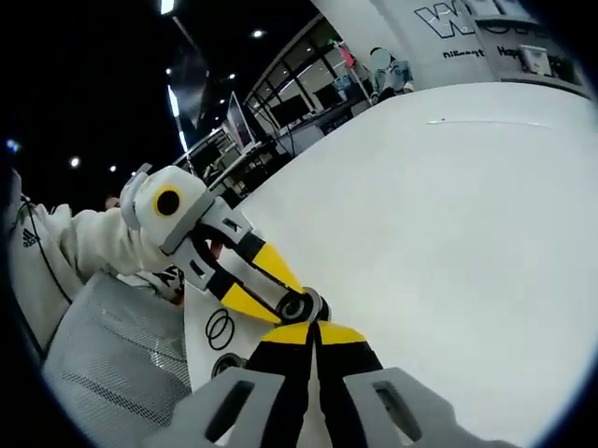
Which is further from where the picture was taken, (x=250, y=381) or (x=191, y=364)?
(x=191, y=364)

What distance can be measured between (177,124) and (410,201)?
480.7 centimetres

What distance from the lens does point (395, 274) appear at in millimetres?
134

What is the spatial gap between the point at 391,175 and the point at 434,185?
0.232 ft

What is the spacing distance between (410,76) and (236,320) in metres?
2.258

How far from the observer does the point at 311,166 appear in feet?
1.544

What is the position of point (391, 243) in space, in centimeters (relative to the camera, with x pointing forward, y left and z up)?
(16.0, -7.2, -1.2)

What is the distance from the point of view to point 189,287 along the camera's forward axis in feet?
1.110

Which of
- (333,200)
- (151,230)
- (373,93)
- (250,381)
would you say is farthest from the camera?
(373,93)

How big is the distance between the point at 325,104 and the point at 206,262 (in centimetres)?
347.5

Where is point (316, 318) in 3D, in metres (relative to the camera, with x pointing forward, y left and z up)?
(0.126, -0.006, -0.061)

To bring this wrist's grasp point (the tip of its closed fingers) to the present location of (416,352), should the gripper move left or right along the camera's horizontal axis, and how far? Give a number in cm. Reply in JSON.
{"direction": "right", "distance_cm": 5.8}

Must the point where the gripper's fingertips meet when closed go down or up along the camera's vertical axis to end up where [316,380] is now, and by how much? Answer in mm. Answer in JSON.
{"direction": "down", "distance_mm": 37}

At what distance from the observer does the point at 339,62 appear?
244.7cm

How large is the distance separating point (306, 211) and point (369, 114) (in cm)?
62.8

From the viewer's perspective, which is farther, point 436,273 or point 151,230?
point 151,230

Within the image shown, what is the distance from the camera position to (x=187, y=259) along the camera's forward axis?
0.528 feet

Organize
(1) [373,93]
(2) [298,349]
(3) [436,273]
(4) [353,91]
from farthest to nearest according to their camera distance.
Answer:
(4) [353,91] → (1) [373,93] → (3) [436,273] → (2) [298,349]

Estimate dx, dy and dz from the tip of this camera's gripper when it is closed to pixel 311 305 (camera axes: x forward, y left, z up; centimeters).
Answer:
(0.6, 0.1, 0.8)

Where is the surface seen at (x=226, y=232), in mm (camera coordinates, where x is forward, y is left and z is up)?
(166, 72, -3)

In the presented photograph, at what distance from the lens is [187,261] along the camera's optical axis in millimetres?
160

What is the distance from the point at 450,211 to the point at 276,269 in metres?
0.158

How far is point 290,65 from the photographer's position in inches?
119.52

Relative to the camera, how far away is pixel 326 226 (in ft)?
0.772

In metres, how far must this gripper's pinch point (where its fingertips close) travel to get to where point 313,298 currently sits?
0.016

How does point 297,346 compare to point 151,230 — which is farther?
point 151,230

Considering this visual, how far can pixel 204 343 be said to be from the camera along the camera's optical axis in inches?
7.25
